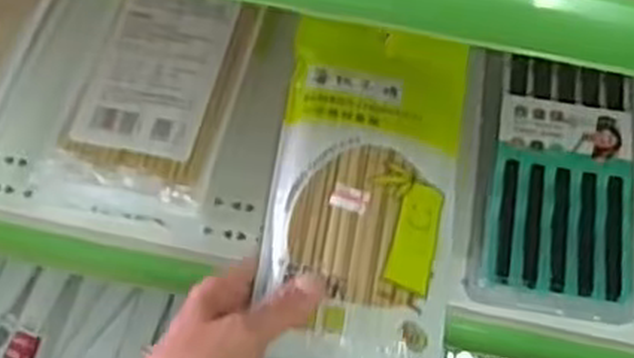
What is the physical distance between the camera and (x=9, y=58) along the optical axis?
723 millimetres

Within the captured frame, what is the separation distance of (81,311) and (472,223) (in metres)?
0.531

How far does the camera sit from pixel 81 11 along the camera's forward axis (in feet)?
2.499

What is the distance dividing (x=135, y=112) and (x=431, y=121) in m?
0.221

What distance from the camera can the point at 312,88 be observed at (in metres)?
0.639

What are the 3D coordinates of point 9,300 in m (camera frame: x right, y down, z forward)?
(-0.341, 0.135, 1.036)

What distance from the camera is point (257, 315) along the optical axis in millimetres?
515

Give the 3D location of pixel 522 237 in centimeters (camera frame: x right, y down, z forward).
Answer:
(14.6, 4.2, 64.8)

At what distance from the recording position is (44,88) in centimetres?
72.9

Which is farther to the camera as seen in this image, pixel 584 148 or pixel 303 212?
pixel 584 148

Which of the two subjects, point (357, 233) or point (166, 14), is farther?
point (166, 14)

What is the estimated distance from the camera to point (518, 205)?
0.663 metres

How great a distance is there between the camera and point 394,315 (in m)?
0.558

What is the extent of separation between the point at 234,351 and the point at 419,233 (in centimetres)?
15.0

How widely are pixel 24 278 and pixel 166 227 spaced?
444 millimetres

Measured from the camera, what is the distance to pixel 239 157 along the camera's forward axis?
704 millimetres

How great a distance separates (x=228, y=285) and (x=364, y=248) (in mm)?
88

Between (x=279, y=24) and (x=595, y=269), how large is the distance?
317 mm

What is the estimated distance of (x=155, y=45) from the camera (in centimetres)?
72.2

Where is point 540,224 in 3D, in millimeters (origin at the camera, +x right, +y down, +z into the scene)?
(160, 33, 654)

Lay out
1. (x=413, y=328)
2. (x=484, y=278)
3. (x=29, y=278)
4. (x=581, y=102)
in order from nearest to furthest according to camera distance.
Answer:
(x=413, y=328) < (x=484, y=278) < (x=581, y=102) < (x=29, y=278)

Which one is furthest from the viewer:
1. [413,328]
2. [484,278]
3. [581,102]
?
[581,102]
